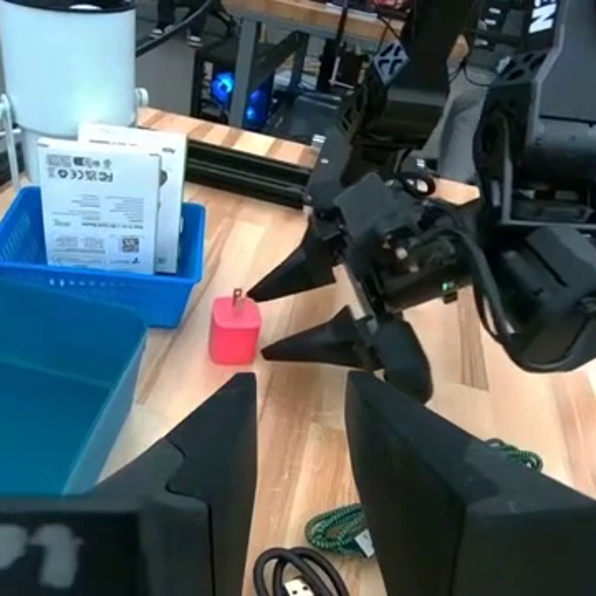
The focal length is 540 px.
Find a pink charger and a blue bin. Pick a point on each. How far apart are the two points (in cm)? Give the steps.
Pink charger: at (234, 312), depth ≈ 38.6 cm
Blue bin: at (153, 295), depth ≈ 39.2 cm
Offset in the image plane ≈ 6.1 cm
Depth offset = 39.2 − 38.6 = 0.6 cm
Distance = √(offset in the image plane² + depth offset²) = √(6.1² + 0.6²) = 6.1 cm
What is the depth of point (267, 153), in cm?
71.3
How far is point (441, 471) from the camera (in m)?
0.066
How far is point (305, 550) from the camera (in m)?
0.283
